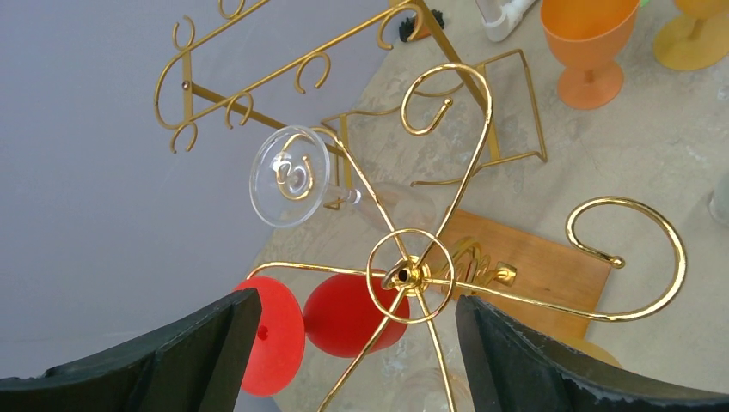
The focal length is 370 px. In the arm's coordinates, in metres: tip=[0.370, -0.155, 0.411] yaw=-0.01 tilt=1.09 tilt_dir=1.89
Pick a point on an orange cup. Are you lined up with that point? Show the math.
Orange cup: pixel (588, 25)
Spot straight below the gripper: (517, 267)
Offset right in the image ≈ 0.100 m
Offset up in the image ≈ 0.260 m
Image right, in the arm's axes = (cos(yaw), sin(yaw)) = (cos(-0.01), sin(-0.01)) = (1.000, -0.010)
Image up, in the arm's axes = (-sin(yaw), cos(yaw)) = (0.010, 1.000)
Move = offset right × image right + offset up × image up = 0.100 × (1.000, -0.010) + 0.260 × (0.010, 1.000) = (0.103, 0.259) m
New position = tip + move = (0.370, -0.155) + (0.103, 0.259) = (0.473, 0.104) m
Length of the move = √(0.103² + 0.259²) = 0.279 m
Lined up (within 0.02 m)? 0.279 ≥ 0.02, so no
